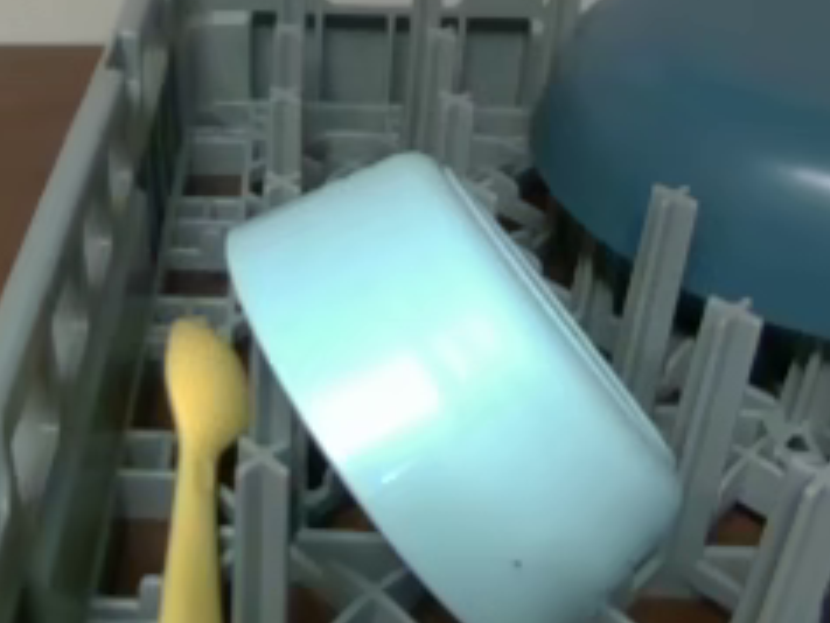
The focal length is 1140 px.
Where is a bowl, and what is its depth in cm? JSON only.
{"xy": [492, 442], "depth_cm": 20.6}
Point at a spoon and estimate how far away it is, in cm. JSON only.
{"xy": [204, 372], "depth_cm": 32.7}
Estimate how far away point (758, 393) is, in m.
0.342
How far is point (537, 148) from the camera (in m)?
0.384
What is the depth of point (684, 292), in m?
0.324
